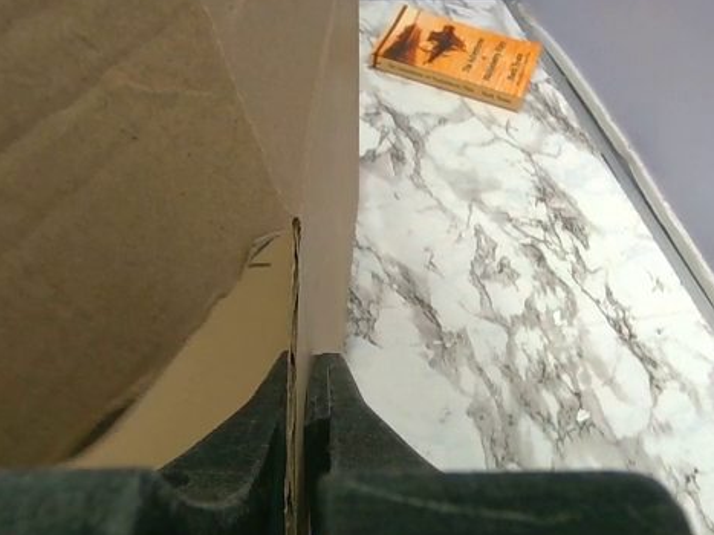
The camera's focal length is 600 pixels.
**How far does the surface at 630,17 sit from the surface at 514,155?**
Somewhere around 19.6 cm.

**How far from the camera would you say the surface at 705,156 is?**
I'd say 55.8 cm.

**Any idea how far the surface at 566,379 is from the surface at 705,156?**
The distance is about 26.3 cm.

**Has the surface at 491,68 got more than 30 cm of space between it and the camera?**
yes

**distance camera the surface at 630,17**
Somewhere near 64.4 cm.

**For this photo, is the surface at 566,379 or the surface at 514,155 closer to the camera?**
The surface at 566,379 is nearer the lens.

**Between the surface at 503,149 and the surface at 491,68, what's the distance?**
approx 11.5 cm

